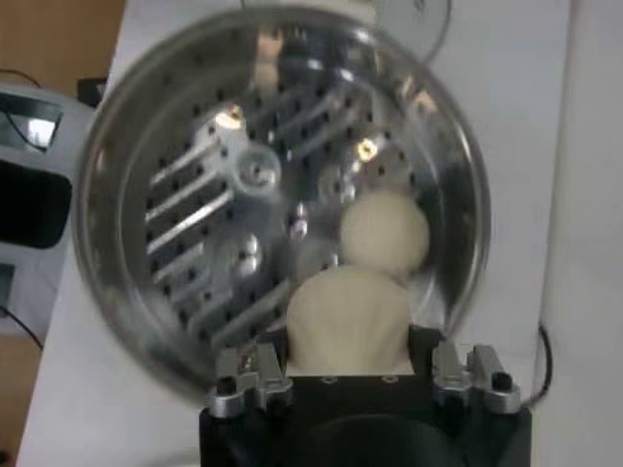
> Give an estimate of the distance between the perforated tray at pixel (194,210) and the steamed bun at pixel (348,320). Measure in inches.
7.5 inches
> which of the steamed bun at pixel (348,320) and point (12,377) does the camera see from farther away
Point (12,377)
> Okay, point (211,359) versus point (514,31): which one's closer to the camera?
Point (211,359)
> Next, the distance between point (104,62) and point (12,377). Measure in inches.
35.7 inches
